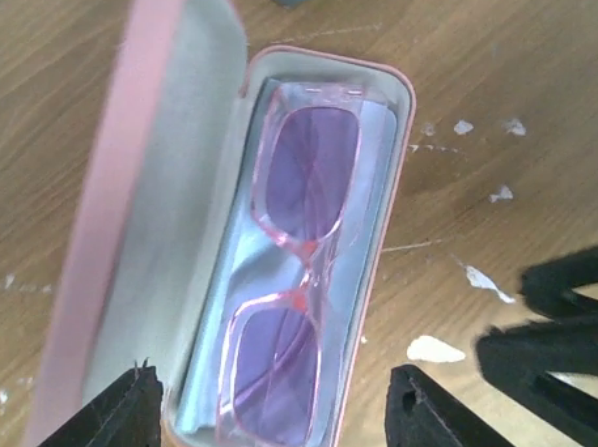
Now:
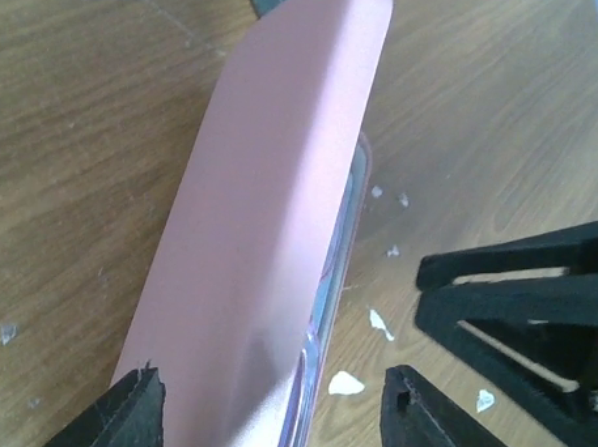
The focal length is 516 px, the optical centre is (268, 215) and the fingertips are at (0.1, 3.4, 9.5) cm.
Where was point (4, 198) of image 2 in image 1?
[76, 206]
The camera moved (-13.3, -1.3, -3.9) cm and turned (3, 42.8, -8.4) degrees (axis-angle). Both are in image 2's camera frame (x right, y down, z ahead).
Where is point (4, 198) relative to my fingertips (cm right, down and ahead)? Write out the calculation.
In image 1: (76, 206)
Lens distortion: small
Without the rotation = (76, 206) rotated by (-3, -42.8, 8.4) degrees = (-742, 132)
Disparity in x = -742 - 4 = -746 px
Pixels from centre = -742 - 268 = -1010 px
Depth = (focal length × move right - pixels from centre × move ahead) / disparity = (516 × (-13.3) - (-1010) × (-3.9)) / (-746) = (-6862.8 - 3939) / (-746) = -10801.8 / (-746) = 14.5 cm
Right of the camera = (x - centre x) × depth / focal length = (4 - 268) × 14.5 / 516 = -7.4 cm
Down from the camera = (y - centre y) × depth / focal length = (198 - 215) × 14.5 / 516 = -0.5 cm
Offset = (right, down, depth) - fingertips = (-7.4, -0.5, 14.5) - (0.1, 3.4, 9.5) = (-7.5, -3.9, 5.0) cm
If I closed now, would that point be between the fingertips? no
